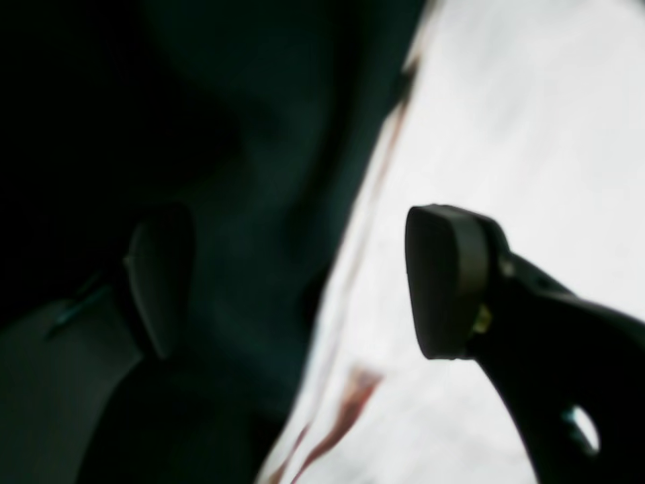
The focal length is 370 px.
Prompt: For the log: distance between the surface at (344, 292) and the surface at (201, 233)?
[A] 12.8 cm
[B] 7.1 cm
Response: [B]

Prompt: How far is the surface at (284, 35) from the surface at (626, 83)?
[A] 8.7 cm
[B] 2.4 cm
[C] 16.5 cm
[D] 4.6 cm
Response: [C]

Prompt: Is it more than 29 cm from the camera to the surface at (318, 227)?
[A] Yes
[B] No
Response: [B]

Prompt: Need depth of the surface at (626, 90) from the camera.
[A] 25.7 cm
[B] 18.1 cm
Response: [B]

Prompt: How much extra depth does the surface at (344, 292) have over the surface at (284, 35)?
[A] 9.8 cm
[B] 2.3 cm
[C] 4.7 cm
Response: [B]

Prompt: Please tell me the depth of the surface at (626, 83) as seen from the camera.
[A] 18.0 cm
[B] 11.5 cm
Response: [A]

Prompt: Quick check: how far is the surface at (626, 90) from the surface at (365, 242)?
[A] 9.4 cm
[B] 14.6 cm
Response: [B]

Prompt: Distance of the surface at (365, 242) from the lens?
[A] 34.1 cm
[B] 17.2 cm
[C] 8.7 cm
Response: [B]

